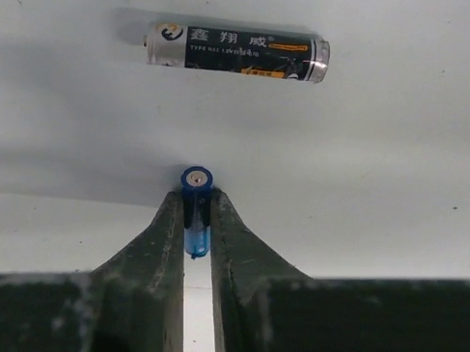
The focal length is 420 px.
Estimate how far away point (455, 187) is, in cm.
13.7
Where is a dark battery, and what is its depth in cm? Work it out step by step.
Position in the image: (264, 53)
Edges: (144, 39), (328, 60)
Apparent size = √((328 - 144)² + (60 - 39)²) = 185 px
Real size ≈ 4.2 cm
Distance from the camera = focal length × real size / apparent size = 420 × 4.2 / 185 = 9.5 cm
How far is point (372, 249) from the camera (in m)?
0.167
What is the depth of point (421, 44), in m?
0.099
